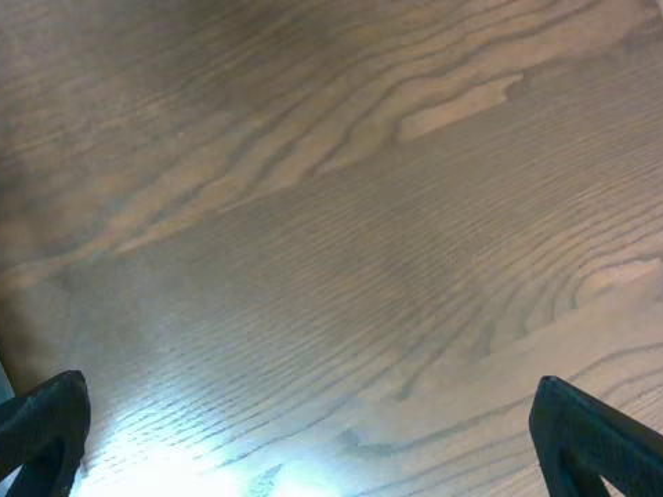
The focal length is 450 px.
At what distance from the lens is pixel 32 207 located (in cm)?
28.1

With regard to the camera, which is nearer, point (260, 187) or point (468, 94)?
point (260, 187)

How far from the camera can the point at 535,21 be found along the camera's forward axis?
375mm

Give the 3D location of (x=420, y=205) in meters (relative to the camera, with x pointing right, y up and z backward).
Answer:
(0.068, 0.033, -0.348)

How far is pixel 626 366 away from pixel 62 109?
0.483 meters

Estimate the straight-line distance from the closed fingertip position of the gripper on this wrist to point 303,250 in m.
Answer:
0.233

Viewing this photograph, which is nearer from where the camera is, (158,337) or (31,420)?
(31,420)

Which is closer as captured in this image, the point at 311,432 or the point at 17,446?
the point at 17,446

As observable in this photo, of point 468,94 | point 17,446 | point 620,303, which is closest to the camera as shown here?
point 17,446

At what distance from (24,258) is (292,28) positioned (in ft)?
0.801

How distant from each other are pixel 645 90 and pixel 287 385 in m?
0.395

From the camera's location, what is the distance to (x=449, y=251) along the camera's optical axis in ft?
1.159

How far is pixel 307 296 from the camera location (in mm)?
325

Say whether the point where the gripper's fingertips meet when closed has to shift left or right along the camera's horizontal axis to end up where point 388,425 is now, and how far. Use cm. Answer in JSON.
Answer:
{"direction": "right", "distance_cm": 4.8}

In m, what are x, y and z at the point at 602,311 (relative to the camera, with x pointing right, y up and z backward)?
(0.228, -0.053, -0.387)

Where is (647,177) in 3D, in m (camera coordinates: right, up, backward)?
(0.274, 0.062, -0.400)

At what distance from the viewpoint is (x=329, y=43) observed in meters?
0.332

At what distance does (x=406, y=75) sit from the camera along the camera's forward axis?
0.347 m

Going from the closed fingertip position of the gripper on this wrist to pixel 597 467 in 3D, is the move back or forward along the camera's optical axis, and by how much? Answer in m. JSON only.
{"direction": "back", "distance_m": 0.018}

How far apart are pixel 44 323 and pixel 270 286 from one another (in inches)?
5.88

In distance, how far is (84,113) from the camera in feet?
0.952

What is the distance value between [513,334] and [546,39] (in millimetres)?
245

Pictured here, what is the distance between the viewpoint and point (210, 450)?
0.307 meters

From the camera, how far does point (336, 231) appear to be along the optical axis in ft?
1.087

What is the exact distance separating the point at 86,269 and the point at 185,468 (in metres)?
0.151

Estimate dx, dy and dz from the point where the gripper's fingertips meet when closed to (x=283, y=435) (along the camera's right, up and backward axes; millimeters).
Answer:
(-29, -99, -224)

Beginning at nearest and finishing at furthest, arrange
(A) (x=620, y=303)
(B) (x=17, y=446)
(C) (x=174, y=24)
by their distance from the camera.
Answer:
1. (B) (x=17, y=446)
2. (C) (x=174, y=24)
3. (A) (x=620, y=303)
